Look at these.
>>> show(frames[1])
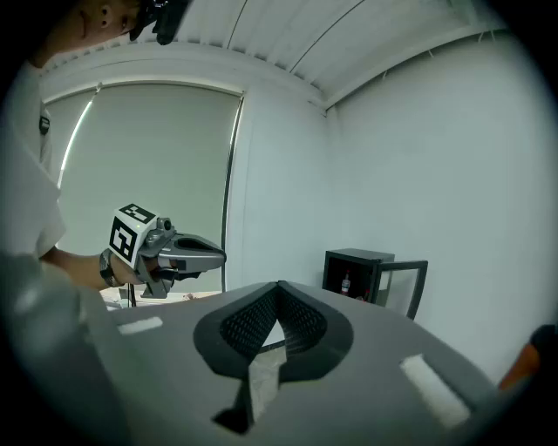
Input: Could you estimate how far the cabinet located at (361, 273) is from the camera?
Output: 34.8 inches
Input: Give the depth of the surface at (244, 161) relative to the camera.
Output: 33.3 inches
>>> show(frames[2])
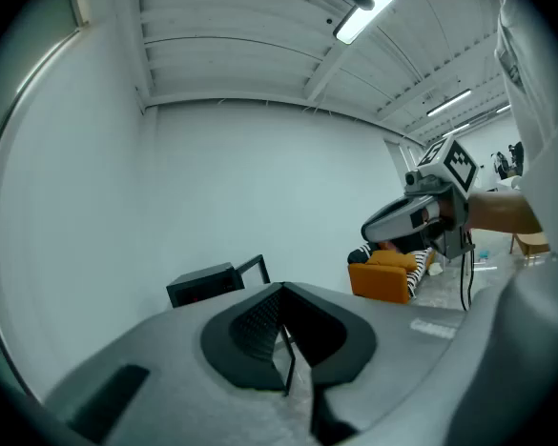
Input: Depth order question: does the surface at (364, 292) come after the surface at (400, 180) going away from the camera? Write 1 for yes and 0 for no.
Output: 0
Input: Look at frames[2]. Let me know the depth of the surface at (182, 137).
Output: 39.4 inches
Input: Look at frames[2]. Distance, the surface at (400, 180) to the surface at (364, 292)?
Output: 85.3 inches
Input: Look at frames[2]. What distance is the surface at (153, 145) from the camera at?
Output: 34.7 inches
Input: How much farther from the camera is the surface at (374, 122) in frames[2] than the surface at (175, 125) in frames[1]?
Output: 49.5 inches
